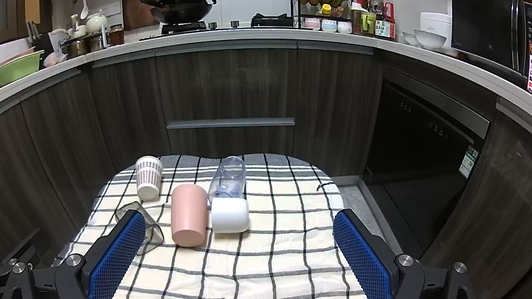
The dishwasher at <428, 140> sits 56.0 cm from the camera.
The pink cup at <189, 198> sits 40.7 cm from the camera.
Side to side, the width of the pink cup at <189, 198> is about 6.7 cm.
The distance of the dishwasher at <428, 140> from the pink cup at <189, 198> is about 73.9 cm.
